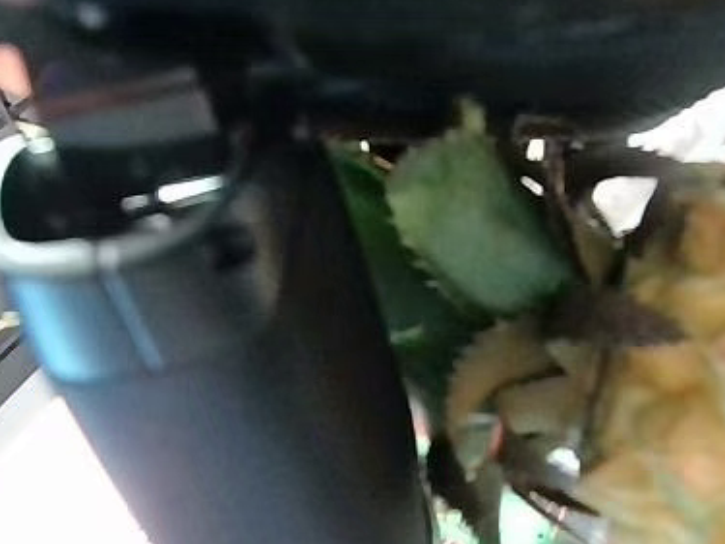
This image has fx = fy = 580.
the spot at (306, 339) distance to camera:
6.2 cm.
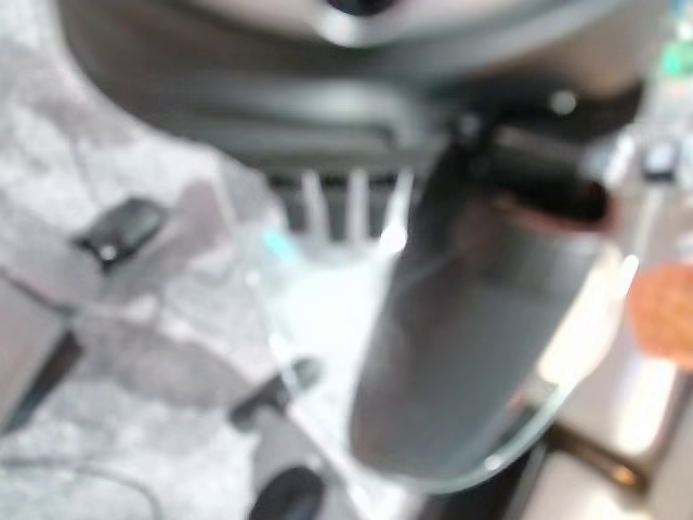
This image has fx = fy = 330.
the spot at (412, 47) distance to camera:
4.2 cm.
